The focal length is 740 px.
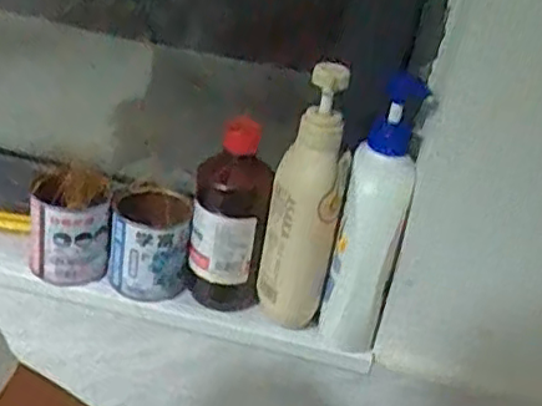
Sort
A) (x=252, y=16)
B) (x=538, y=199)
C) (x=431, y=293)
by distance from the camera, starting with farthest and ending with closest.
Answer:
(x=252, y=16)
(x=431, y=293)
(x=538, y=199)

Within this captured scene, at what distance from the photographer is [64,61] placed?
1385 millimetres

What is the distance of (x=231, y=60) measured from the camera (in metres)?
1.14

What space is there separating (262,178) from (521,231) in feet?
0.71

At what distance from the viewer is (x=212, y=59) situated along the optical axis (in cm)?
119.5

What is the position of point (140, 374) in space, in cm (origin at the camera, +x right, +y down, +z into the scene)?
(-12.8, 16.8, 72.5)

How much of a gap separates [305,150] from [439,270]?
154 millimetres

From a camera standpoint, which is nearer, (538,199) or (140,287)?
(538,199)

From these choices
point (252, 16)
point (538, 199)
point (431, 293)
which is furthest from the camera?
point (252, 16)

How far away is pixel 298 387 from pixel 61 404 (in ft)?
1.14

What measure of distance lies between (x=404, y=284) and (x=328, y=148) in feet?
0.45

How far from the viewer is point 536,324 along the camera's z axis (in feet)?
2.13

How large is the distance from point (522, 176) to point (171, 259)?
0.31m

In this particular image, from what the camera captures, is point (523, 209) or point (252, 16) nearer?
point (523, 209)

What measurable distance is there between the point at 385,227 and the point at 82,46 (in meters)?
0.91

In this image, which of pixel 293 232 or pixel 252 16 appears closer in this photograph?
pixel 293 232

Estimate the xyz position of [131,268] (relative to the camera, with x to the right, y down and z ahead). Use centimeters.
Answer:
(-12.6, 5.9, 66.9)

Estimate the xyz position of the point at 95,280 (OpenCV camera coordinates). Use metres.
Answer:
(-0.163, 0.072, 0.687)

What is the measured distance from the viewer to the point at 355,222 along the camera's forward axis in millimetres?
652

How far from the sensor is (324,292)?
665mm

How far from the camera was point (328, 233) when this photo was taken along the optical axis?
622mm

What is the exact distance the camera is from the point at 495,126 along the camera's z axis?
544mm

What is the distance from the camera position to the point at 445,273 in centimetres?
63.3
